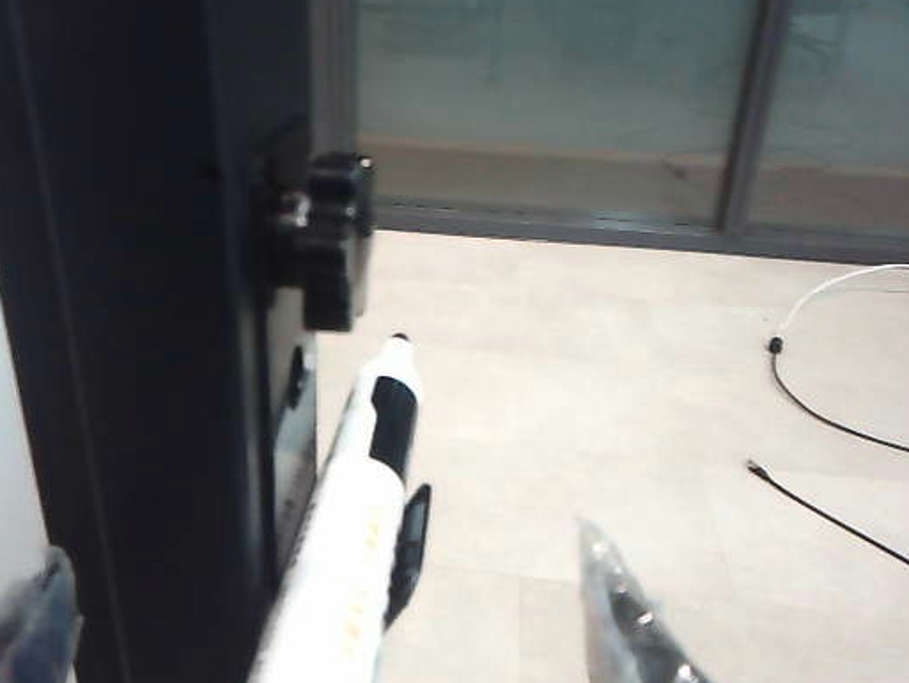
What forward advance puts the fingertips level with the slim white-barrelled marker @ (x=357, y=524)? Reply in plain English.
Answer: The slim white-barrelled marker @ (x=357, y=524) lies ahead of the gripper tips, along the gripper axis, by 0.7 in.
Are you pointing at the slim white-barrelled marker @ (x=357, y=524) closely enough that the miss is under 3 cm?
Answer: yes
